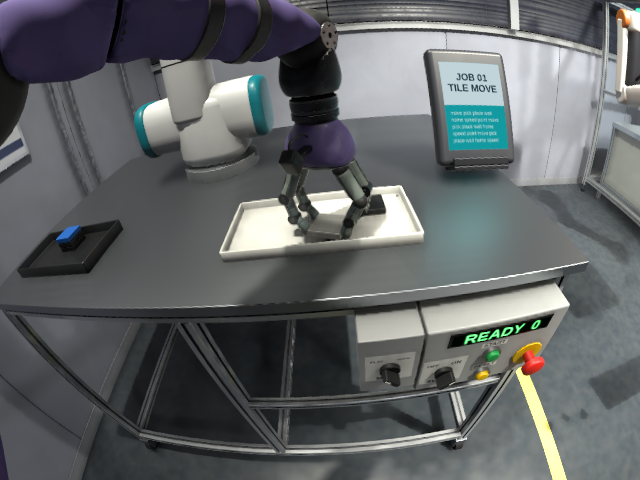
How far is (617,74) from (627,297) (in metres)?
1.234

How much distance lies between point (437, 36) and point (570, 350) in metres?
1.917

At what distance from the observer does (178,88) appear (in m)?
0.579

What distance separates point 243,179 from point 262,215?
19.9 cm

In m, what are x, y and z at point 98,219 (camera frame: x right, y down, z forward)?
(-0.561, -0.052, 0.646)

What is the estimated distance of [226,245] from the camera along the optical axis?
0.449 metres

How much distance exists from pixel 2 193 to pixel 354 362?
1513mm

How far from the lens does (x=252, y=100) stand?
0.615 meters

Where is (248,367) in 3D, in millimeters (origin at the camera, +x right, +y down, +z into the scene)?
(-305, 543, 1223)

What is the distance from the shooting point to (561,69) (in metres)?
1.591

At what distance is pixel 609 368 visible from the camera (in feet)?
2.801

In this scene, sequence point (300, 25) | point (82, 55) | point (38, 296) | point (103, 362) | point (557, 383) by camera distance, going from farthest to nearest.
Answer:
1. point (103, 362)
2. point (557, 383)
3. point (38, 296)
4. point (300, 25)
5. point (82, 55)

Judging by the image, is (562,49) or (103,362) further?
(562,49)

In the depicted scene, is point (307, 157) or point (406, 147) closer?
point (307, 157)

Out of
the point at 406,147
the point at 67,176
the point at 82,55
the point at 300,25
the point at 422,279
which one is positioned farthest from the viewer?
the point at 67,176

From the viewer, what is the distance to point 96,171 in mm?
1192

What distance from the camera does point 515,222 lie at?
1.395ft

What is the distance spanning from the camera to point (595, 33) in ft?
4.314

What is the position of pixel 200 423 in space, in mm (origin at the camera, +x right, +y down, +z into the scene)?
(-469, 721, 1010)

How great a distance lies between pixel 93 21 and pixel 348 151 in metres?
0.296

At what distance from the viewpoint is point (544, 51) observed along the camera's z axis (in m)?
1.537

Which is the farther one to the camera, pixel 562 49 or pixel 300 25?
pixel 562 49

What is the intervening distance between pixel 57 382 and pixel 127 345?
50.7cm
